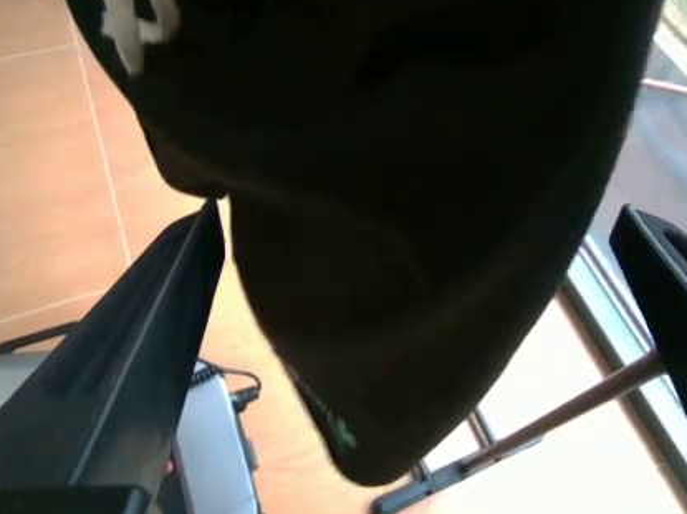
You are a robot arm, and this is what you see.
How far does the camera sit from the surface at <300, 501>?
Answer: 994 mm
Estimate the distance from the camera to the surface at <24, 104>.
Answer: 1382 mm
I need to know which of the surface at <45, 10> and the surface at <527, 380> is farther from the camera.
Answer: the surface at <45, 10>
